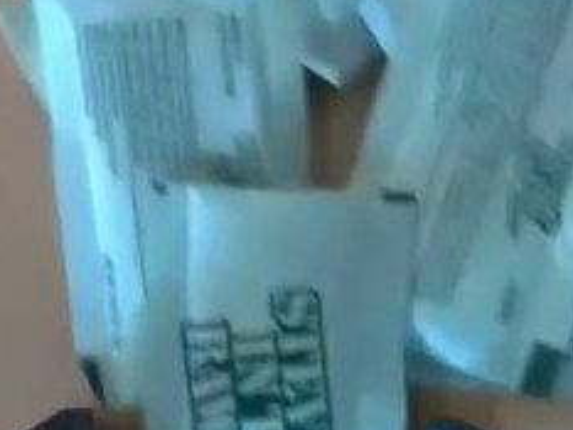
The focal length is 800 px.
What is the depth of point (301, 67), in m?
0.105
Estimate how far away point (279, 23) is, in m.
0.104
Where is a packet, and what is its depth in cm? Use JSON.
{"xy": [279, 264], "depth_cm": 10.2}
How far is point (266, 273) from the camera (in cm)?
10.2
